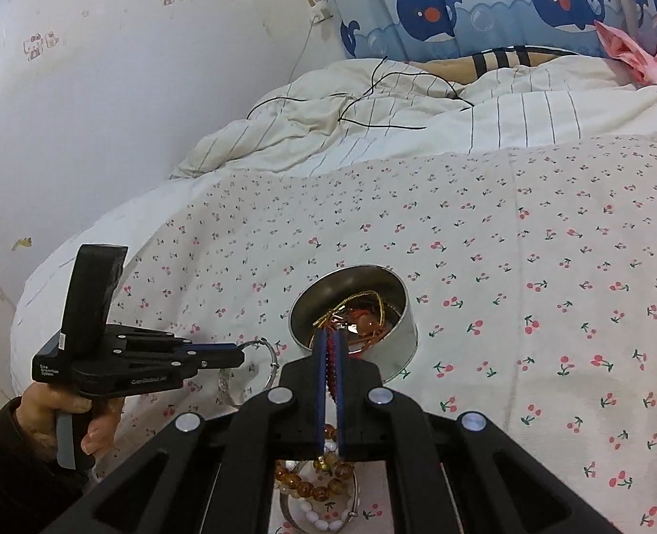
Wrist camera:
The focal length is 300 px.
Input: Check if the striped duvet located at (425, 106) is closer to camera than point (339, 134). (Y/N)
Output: Y
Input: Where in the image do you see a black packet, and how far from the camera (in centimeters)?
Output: I don't see the black packet anywhere in the frame.
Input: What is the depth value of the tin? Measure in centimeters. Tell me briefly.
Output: Maybe 20.8 centimetres.
